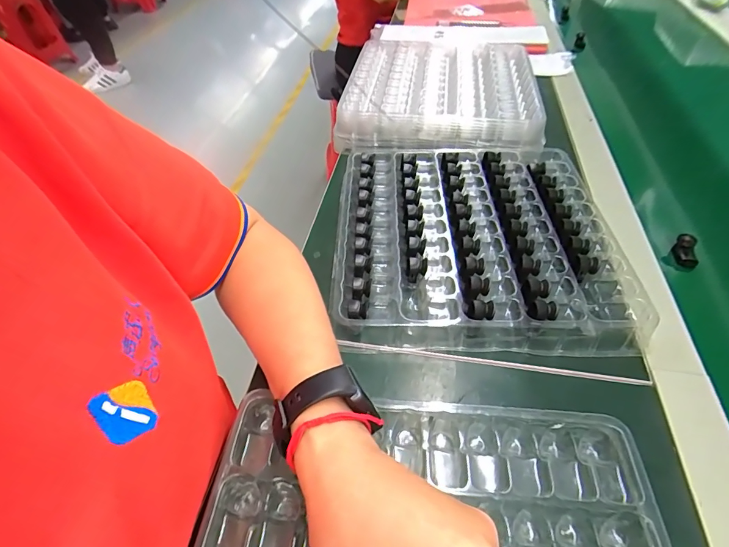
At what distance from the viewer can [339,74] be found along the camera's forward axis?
1301mm

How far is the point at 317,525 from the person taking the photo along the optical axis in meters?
0.168

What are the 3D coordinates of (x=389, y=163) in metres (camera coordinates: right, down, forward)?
(0.029, -0.127, 0.454)

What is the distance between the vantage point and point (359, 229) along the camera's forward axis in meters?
0.377

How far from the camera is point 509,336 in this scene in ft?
1.076

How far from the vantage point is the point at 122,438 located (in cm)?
16.5

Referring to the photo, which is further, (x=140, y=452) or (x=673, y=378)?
(x=673, y=378)

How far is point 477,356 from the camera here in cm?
31.6

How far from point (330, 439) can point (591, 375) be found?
0.221 meters

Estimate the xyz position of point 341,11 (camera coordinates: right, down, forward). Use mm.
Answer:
(-65, -745, 1119)

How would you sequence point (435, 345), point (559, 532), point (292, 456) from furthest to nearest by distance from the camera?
point (435, 345) → point (559, 532) → point (292, 456)

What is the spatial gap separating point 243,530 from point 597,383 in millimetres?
264

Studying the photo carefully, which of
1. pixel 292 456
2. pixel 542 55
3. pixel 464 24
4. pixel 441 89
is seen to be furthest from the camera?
pixel 464 24

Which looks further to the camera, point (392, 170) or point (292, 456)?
point (392, 170)

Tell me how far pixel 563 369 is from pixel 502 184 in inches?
8.00

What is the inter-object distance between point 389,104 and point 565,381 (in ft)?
1.225

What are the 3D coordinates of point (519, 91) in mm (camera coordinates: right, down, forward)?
(215, -253, 546)

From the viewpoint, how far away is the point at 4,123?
6.20 inches

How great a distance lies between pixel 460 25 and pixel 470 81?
14.68 inches

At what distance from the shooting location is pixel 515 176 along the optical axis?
0.438 m

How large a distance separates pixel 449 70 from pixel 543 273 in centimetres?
39.3

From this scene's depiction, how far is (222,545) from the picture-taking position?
22.3 cm

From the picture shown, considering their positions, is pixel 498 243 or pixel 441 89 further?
pixel 441 89
